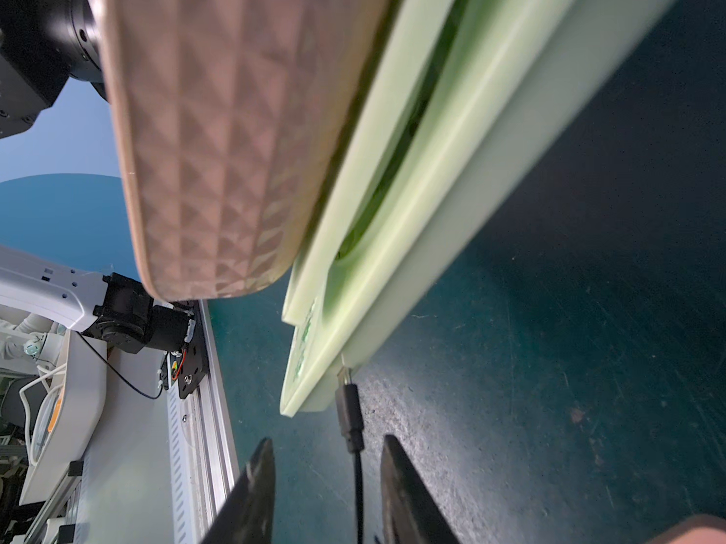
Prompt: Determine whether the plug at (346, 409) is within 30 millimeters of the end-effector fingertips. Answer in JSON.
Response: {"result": true}

